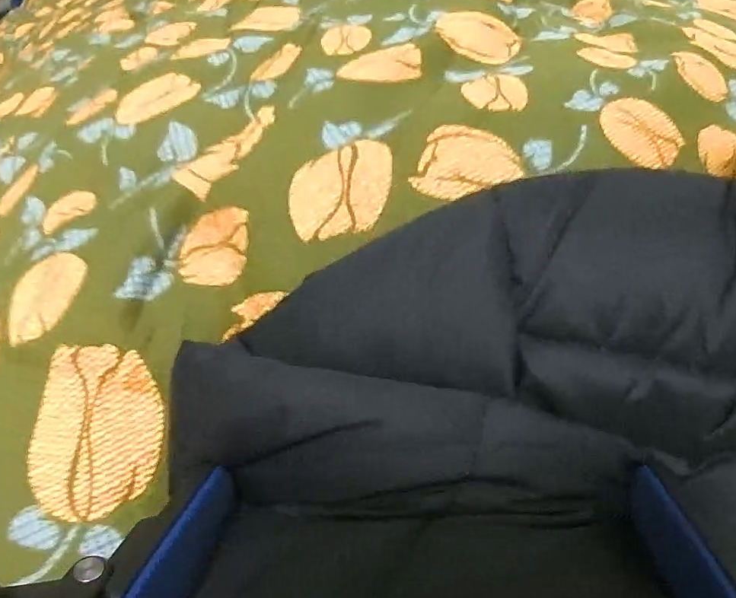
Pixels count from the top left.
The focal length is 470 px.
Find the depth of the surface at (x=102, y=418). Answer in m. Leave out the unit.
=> 0.113
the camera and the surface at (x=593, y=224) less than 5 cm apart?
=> No
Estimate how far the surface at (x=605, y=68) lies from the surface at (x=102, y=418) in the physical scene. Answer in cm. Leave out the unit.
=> 23.6
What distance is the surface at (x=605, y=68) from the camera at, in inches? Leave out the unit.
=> 7.0
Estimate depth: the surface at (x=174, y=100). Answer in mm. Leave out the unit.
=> 207
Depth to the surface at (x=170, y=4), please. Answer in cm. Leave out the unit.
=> 34.1
